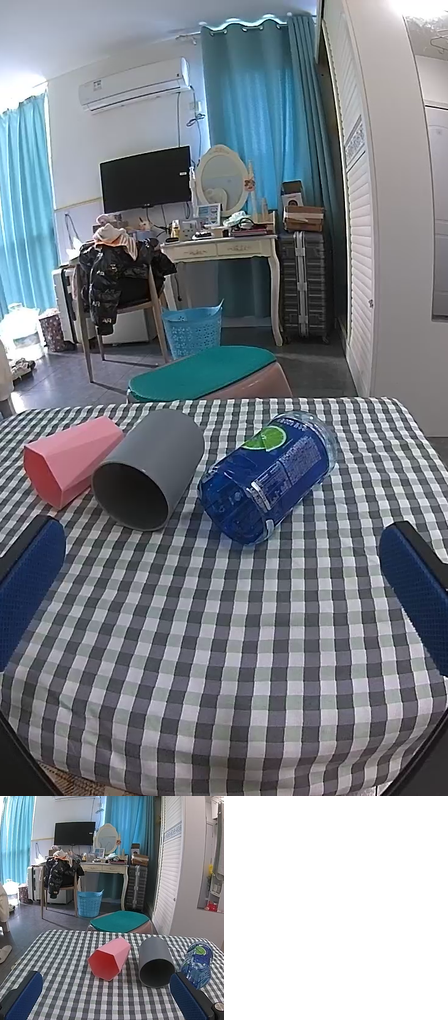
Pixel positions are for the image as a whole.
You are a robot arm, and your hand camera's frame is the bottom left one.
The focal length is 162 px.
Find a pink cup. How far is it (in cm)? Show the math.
Position in the image: (109, 959)
Edge pixels: (98, 947), (121, 968)
Apparent size = sqrt((121 - 98)^2 + (968 - 947)^2) = 31 px
Real size: about 6.1 cm
Distance from the camera = focal length * real size / apparent size = 162 * 6.1 / 31 = 31.9 cm
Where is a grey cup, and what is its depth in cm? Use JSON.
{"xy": [155, 966], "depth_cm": 34.5}
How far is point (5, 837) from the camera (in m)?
2.703
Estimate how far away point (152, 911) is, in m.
2.308
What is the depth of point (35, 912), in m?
2.237
